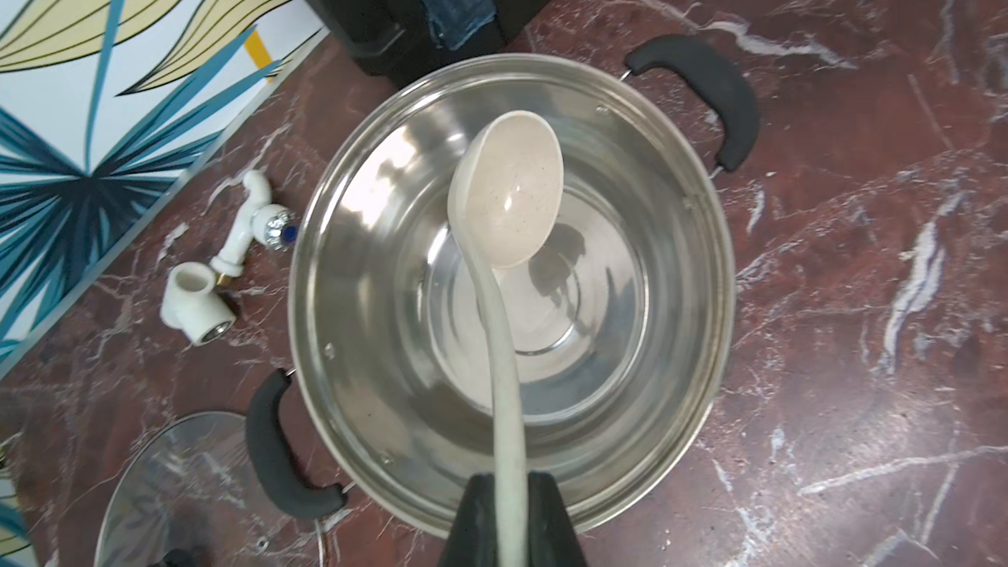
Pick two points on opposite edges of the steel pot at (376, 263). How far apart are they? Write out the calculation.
Actual span ~ 25.8 cm
Edges: (288, 301), (734, 285)
Span in the image = sqrt((734 - 288)**2 + (301 - 285)**2) = 446 px
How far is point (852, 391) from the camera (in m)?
0.292
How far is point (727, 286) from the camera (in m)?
0.213
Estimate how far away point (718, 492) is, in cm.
30.0
